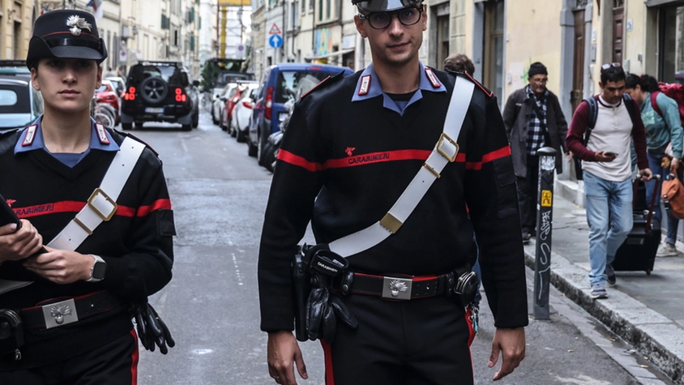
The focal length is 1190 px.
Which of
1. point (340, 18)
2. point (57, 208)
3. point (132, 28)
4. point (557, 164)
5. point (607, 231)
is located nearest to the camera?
point (57, 208)

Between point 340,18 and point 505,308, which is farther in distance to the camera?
point 340,18

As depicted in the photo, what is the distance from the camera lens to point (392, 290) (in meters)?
3.18

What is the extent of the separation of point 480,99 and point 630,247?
267 inches

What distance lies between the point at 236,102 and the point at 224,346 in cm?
2430

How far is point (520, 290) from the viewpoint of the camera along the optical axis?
131 inches

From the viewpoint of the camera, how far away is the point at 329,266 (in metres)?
3.20

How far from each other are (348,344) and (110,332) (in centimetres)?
64

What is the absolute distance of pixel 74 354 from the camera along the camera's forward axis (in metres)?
3.09

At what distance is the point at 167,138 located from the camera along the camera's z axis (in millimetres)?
30283

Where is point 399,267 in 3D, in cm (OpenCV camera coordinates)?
(15, 20, 319)

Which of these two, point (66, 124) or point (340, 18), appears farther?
point (340, 18)

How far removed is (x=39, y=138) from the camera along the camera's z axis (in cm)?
320

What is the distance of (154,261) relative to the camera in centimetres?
324

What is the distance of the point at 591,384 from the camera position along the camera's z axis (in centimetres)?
661

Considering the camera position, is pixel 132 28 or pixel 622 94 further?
pixel 132 28

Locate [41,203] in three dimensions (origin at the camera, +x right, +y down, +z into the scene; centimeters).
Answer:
(-80, 3, 313)

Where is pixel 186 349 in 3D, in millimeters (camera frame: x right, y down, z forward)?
(-940, 952, 7185)

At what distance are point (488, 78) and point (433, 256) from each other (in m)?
18.2

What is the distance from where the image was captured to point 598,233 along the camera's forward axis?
8.93 metres

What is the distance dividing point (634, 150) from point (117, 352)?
22.7 feet

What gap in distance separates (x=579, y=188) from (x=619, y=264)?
5381 mm

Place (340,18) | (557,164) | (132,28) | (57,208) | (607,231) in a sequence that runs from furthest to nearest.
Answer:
(132,28)
(340,18)
(557,164)
(607,231)
(57,208)
